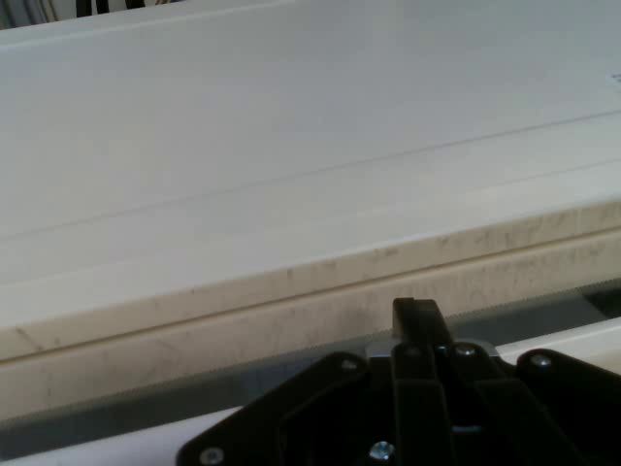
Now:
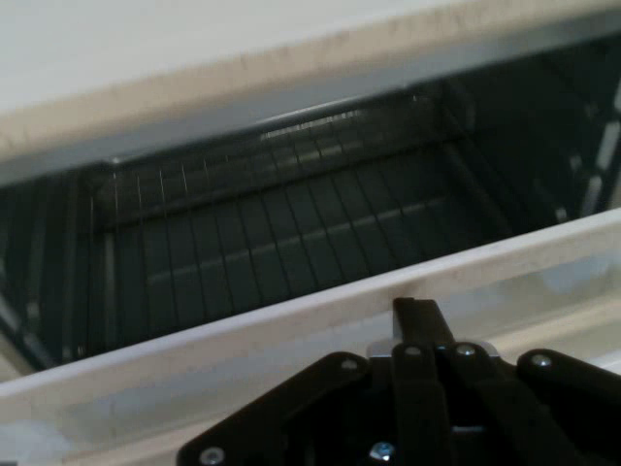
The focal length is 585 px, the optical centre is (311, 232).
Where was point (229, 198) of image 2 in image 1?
hidden
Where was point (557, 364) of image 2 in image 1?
on the gripper
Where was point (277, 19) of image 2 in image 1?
[320, 242]
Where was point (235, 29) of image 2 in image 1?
[278, 251]
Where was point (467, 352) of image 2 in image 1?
on the gripper
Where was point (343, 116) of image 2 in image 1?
hidden
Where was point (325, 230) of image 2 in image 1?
hidden
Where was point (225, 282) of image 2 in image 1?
hidden
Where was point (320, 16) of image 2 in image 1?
[363, 241]
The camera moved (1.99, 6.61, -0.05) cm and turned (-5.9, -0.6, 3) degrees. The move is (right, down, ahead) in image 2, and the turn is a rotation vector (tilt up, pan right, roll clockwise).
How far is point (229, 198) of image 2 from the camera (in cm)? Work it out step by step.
Match in image 1: hidden, so can't triangulate
Depth: about 51.9 cm
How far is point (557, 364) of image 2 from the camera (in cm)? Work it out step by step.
Match in image 1: it moves with the camera, so can't triangulate
Depth: about 13.2 cm
